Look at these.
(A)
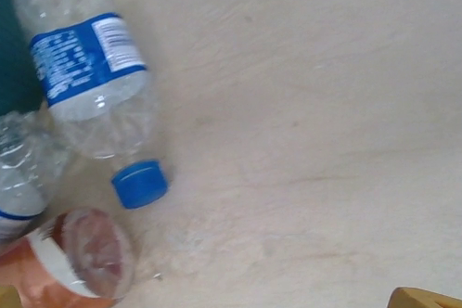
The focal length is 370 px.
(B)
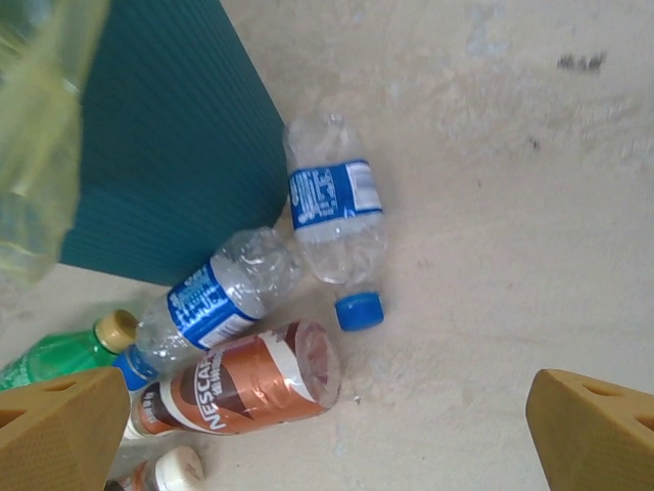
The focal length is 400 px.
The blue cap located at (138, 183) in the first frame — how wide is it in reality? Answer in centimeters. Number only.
3.0
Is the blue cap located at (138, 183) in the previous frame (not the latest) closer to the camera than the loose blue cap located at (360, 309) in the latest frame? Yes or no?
yes
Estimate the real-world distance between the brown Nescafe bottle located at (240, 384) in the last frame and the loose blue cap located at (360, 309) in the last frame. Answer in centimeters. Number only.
8.6
